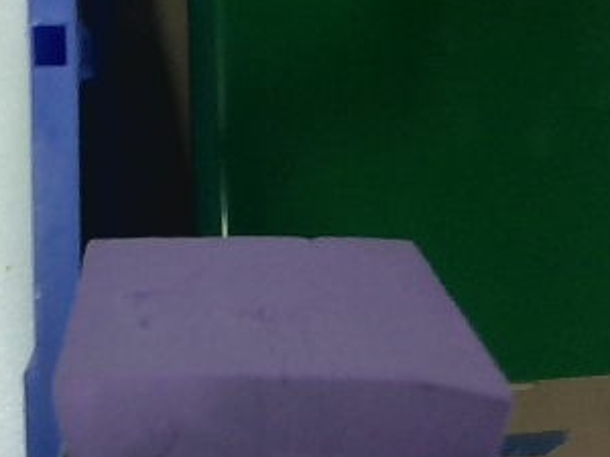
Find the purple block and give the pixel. x=279, y=399
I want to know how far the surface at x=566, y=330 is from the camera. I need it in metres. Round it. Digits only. 0.33
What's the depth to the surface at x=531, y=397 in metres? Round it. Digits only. 0.41
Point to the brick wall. not in the image
